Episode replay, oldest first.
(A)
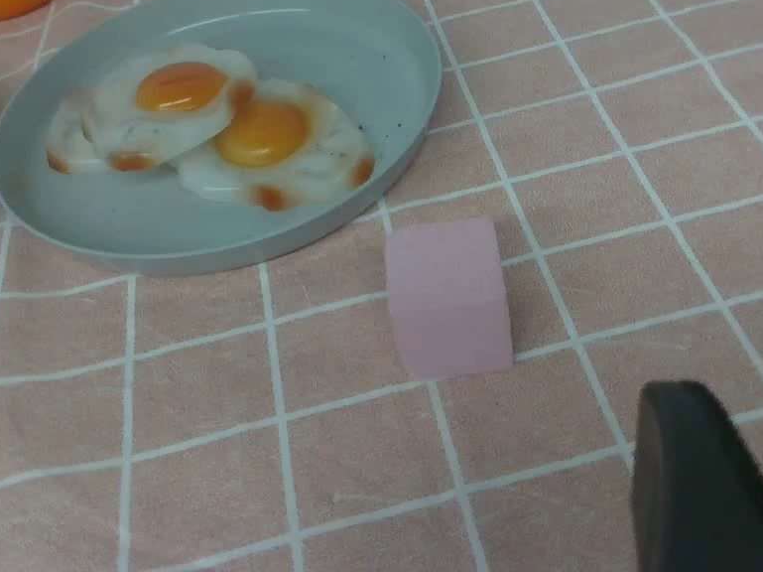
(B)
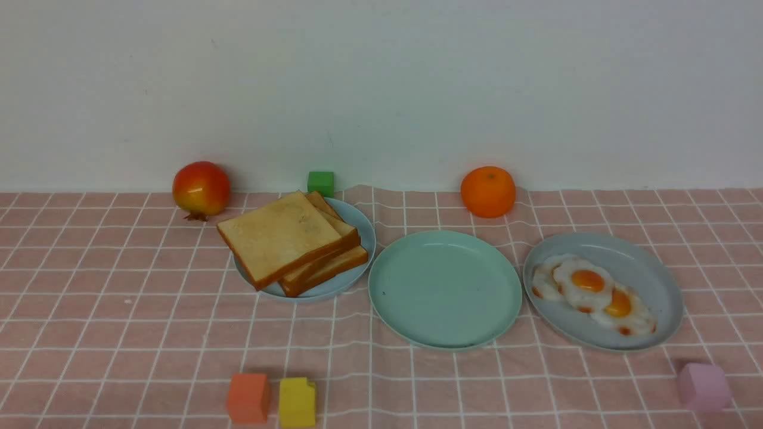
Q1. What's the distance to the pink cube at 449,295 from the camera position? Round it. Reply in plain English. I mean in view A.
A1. Its depth is about 27 centimeters.

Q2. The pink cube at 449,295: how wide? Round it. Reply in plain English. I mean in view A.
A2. It measures about 4 centimeters.

